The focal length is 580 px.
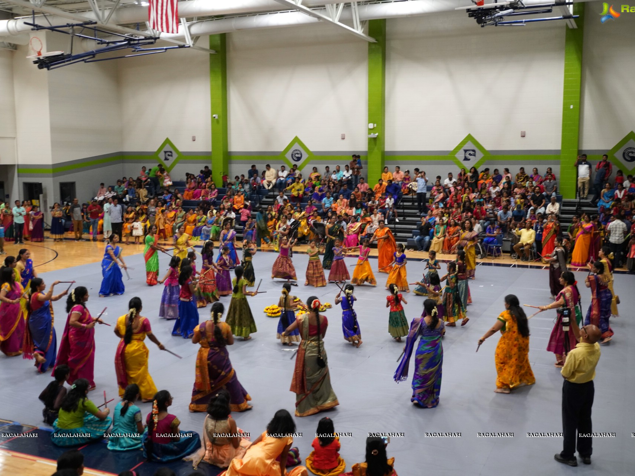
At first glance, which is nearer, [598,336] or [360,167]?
[598,336]

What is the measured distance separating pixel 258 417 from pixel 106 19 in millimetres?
14288

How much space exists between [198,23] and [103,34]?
14.9 ft

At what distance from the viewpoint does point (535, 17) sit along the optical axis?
19.0m

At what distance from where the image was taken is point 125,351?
6714 mm

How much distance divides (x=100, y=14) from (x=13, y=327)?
1127 cm

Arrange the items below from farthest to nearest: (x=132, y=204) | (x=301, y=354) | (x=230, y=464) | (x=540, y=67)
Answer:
(x=132, y=204) > (x=540, y=67) > (x=301, y=354) > (x=230, y=464)

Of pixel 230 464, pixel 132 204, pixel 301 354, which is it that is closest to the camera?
pixel 230 464

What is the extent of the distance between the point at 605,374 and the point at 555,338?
0.76 m

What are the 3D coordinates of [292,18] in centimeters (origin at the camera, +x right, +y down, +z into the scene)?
(-85, -767, 2020)

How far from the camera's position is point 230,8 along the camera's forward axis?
1734 cm

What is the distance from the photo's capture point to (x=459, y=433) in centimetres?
601

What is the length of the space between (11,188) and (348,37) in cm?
1515

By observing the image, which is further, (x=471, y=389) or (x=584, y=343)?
(x=471, y=389)

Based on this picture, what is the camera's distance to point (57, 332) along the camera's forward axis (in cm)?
994

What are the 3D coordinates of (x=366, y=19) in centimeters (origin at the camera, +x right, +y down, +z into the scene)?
(172, -764, 2020)

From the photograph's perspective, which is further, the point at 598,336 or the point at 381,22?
the point at 381,22

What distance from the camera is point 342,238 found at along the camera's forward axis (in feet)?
47.9

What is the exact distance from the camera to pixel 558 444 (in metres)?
5.69

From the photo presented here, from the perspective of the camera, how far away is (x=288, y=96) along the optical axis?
78.1ft

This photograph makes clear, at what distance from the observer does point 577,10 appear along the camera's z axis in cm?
1850

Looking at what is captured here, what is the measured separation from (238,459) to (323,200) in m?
16.6

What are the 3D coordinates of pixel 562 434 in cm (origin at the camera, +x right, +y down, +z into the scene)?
(250, 200, 584)
